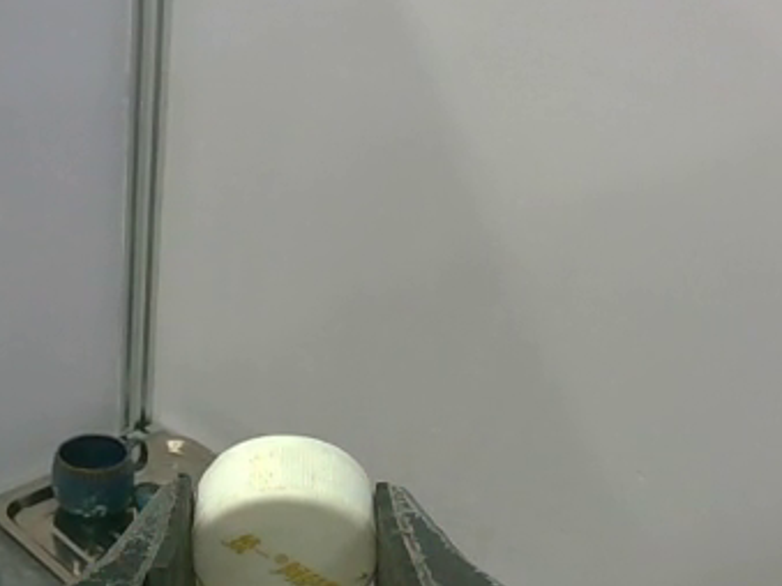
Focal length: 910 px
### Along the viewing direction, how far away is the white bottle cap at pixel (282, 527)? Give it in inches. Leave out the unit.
5.2

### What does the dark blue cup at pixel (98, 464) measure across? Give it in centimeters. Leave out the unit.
8.3

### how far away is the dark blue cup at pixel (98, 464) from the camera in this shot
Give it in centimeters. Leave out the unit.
95.1

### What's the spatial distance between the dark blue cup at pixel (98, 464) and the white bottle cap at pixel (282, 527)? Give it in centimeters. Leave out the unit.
84.9

